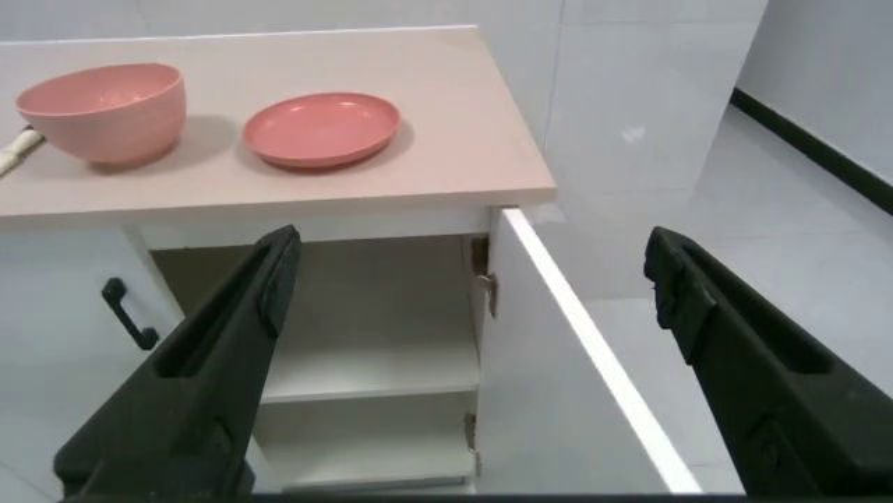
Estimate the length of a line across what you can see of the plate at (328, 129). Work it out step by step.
Real span ~ 16.6 cm
Edges: (243, 138), (398, 123)
Span in pixels = sqrt((398 - 243)**2 + (138 - 123)**2) = 156 px
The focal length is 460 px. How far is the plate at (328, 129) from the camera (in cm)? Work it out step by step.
Distance = focal length * real span / span in pixels = 460 * 16.6 / 156 = 48.9 cm
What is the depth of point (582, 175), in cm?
112.2
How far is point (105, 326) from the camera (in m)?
0.514
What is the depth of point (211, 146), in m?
0.504
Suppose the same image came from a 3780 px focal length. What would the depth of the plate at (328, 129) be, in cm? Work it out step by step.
Distance = focal length * real span / span in pixels = 3780 * 16.6 / 156 = 402.2 cm
